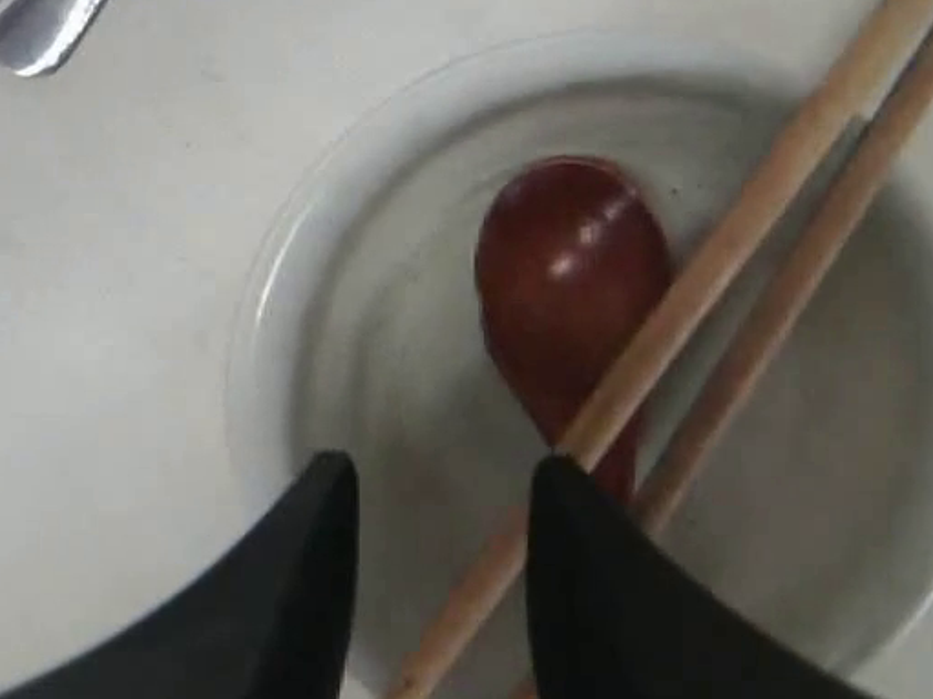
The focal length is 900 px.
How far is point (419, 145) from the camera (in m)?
0.160
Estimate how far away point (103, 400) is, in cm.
21.8
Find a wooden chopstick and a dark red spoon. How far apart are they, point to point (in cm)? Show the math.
Wooden chopstick: pixel (864, 66), depth ≈ 19.1 cm
Dark red spoon: pixel (572, 249), depth ≈ 17.7 cm
Gap across the image ≈ 7.5 cm
Depth gap = 19.1 − 17.7 = 1.4 cm
Straight-line distance = √(gap across the image² + depth gap²) = √(7.5² + 1.4²) = 7.6 cm
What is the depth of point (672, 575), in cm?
8.7
